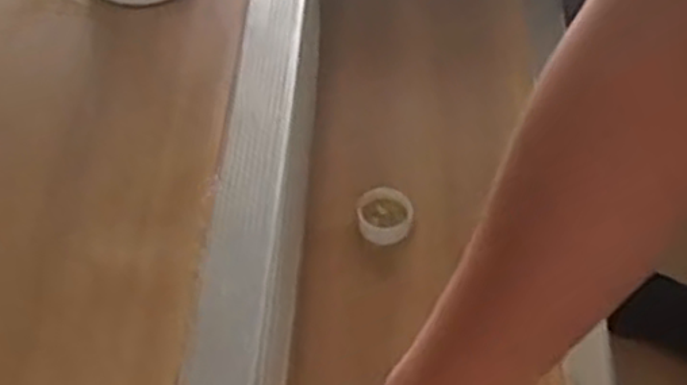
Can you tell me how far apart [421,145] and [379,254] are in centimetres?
19.0

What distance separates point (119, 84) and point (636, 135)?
0.436 m

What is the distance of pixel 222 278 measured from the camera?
1.897ft

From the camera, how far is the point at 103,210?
607 millimetres

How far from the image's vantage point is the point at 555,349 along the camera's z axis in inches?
14.35

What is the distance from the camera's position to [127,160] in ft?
2.074

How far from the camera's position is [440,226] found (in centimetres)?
84.6

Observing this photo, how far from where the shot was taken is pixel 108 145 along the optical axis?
0.638 m

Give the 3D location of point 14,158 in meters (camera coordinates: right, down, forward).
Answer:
(-0.215, -0.022, 0.623)

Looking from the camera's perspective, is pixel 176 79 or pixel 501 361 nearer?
pixel 501 361

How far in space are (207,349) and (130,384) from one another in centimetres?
4.7

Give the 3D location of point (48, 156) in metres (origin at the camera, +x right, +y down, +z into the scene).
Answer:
(-0.195, -0.024, 0.626)

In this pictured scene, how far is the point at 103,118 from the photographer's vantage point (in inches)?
25.62

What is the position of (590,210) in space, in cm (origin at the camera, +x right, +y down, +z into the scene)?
(9.1, 0.6, 34.0)

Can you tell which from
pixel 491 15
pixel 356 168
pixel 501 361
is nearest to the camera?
pixel 501 361

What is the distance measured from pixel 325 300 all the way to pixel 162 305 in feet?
0.837

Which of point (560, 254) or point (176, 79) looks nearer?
point (560, 254)

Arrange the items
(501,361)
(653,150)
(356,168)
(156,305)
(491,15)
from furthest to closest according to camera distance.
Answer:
(491,15) → (356,168) → (156,305) → (501,361) → (653,150)

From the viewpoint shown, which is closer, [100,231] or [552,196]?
[552,196]

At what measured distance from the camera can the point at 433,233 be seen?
84.0cm

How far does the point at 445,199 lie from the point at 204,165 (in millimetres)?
343

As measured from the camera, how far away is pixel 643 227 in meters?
0.341

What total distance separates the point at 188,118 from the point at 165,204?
7.6 cm
